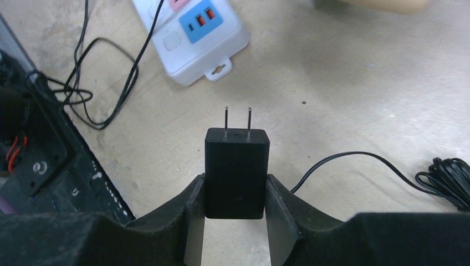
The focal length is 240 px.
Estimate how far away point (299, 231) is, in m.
0.06
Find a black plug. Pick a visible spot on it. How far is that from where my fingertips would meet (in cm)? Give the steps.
Where the fingertips would meet: at (236, 179), depth: about 14.8 cm
Black plug: at (237, 147), depth: about 12.5 cm
Forward = object depth - fingertip depth = 12.5 - 14.8 = -2.3 cm
Right of the fingertips: about 0.1 cm
Down from the fingertips: about -2.1 cm
Straight-line distance = sqrt(forward^2 + right^2 + down^2) = sqrt((-2.3)^2 + 0.1^2 + (-2.1)^2) = 3.1 cm
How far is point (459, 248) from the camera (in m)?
0.03
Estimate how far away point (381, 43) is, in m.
0.19
